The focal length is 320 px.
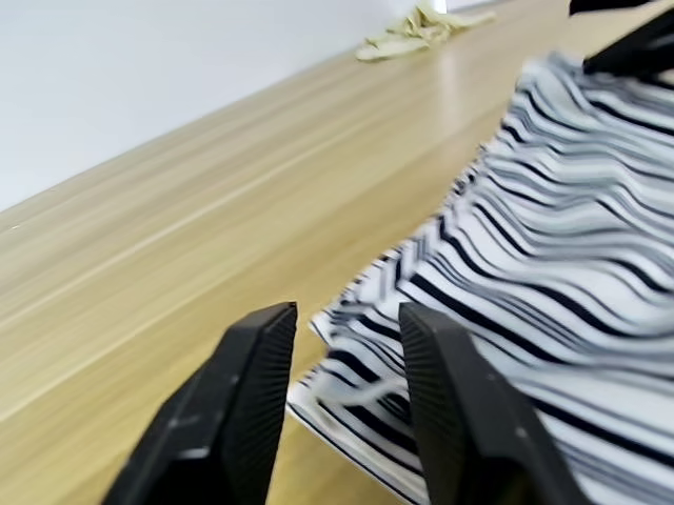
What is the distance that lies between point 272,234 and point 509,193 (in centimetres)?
15.9

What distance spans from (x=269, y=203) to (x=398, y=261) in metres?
0.15

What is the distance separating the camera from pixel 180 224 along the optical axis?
293 mm

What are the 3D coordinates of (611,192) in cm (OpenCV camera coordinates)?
(12.9, -3.9, 15.2)

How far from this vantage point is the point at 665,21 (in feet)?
0.41

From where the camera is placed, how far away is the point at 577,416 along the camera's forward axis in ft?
0.33

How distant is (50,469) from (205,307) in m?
0.10

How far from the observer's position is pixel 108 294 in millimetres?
236

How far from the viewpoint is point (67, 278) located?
274 millimetres

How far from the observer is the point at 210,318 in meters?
0.19

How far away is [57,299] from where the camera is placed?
25.3 cm

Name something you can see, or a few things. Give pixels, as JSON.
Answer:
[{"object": "crumpled yellowish cloth", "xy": [421, 26]}]

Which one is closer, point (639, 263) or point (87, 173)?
point (639, 263)

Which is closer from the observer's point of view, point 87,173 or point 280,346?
point 280,346

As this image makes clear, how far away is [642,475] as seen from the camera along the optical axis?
0.09 meters

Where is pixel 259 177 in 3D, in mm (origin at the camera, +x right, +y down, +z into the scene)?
(-83, -96, 322)

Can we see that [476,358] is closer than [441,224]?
Yes

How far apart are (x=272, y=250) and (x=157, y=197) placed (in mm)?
222
